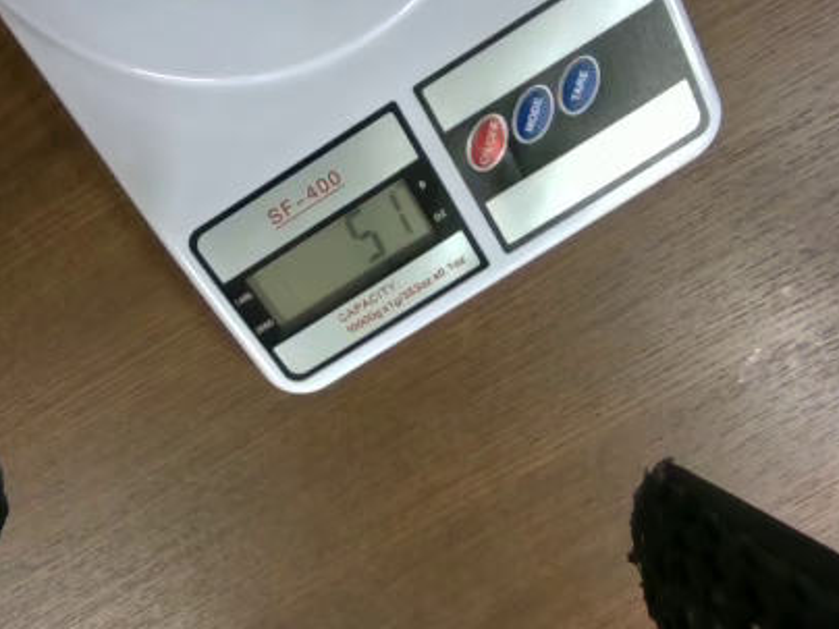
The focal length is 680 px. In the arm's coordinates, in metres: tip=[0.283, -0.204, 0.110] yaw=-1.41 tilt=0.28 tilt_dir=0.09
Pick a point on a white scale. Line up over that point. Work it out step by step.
White scale: pixel (374, 113)
Going straight down, the gripper lands at: (321, 309)
Error right in the picture ≈ 0.013 m
Error up in the picture ≈ 0.057 m
Picture right, in the arm's axes = (cos(yaw), sin(yaw)) = (cos(-1.41), sin(-1.41)) = (0.160, -0.987)
Picture up, in the arm's axes = (-sin(yaw), cos(yaw)) = (0.987, 0.160)
Move = error right × picture right + error up × picture up = 0.013 × (0.160, -0.987) + 0.057 × (0.987, 0.160) = (0.058, -0.004) m
Target = tip + move = (0.283, -0.204) + (0.058, -0.004) = (0.341, -0.208) m
Length of the move = √(0.058² + (-0.004)²) = 0.058 m
Lined up before the move (within 0.02 m)? 0.058 ≥ 0.02, so no
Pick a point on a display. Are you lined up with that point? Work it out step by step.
Display: pixel (345, 254)
Going straight down, the gripper lands at: (321, 309)
Error right in the picture ≈ 0.007 m
Error up in the picture ≈ 0.017 m
Picture right, in the arm's axes = (cos(yaw), sin(yaw)) = (cos(-1.41), sin(-1.41)) = (0.160, -0.987)
Picture up, in the arm's axes = (-sin(yaw), cos(yaw)) = (0.987, 0.160)
Move = error right × picture right + error up × picture up = 0.007 × (0.160, -0.987) + 0.017 × (0.987, 0.160) = (0.018, -0.004) m
Target = tip + move = (0.283, -0.204) + (0.018, -0.004) = (0.301, -0.208) m
Length of the move = √(0.018² + (-0.004)²) = 0.018 m
Lined up (within 0.02 m)? 0.018 < 0.02, so yes
